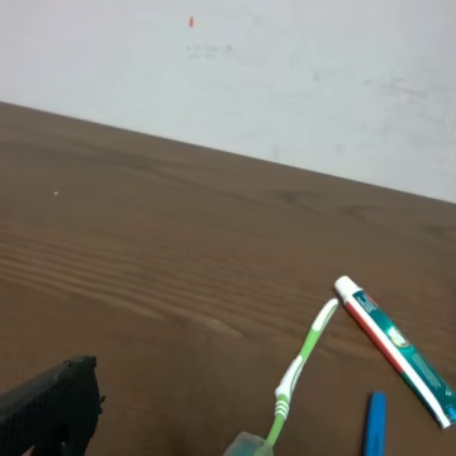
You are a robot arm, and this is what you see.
[request] Would panning the wrist camera slightly right bring the toothpaste tube at <449, 409> nearer the image centre?
[reply] yes
[request] If the photo were rotated 180 degrees, would the toothpaste tube at <449, 409> be to the left or right of the toothbrush at <285, 390>?
[reply] left
